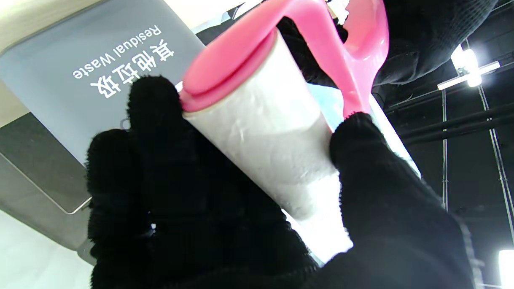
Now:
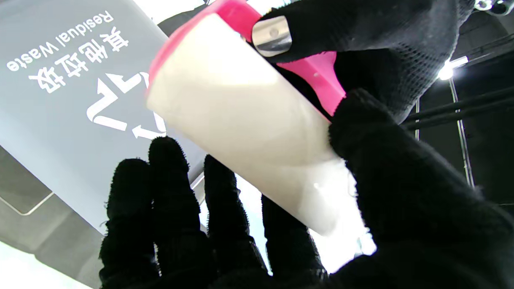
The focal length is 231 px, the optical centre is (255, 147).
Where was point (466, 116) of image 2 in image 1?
[500, 124]
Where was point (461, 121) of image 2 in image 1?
[493, 130]
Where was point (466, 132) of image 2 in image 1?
[499, 142]
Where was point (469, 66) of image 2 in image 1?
[499, 72]
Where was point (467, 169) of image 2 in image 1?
[503, 181]
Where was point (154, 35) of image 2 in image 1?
[195, 45]
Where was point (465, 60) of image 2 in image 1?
[496, 65]
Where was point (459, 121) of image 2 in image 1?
[491, 130]
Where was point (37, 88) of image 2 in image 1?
[97, 94]
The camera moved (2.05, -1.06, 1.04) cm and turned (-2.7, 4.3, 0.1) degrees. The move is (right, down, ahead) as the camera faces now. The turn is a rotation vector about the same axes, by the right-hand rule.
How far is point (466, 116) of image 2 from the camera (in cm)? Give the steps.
Same point in image 1: (500, 124)
Lens distortion: too large to triangulate
Depth ≈ 280.9 cm
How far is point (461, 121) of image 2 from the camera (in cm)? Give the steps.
Same point in image 1: (493, 130)
Lens distortion: small
Without the rotation = (493, 130) rotated by (2.7, -4.3, -0.1) degrees = (461, 120)
Parallax in y = 120 − 121 = -1 px, too small to triangulate
Depth ≈ 283.3 cm
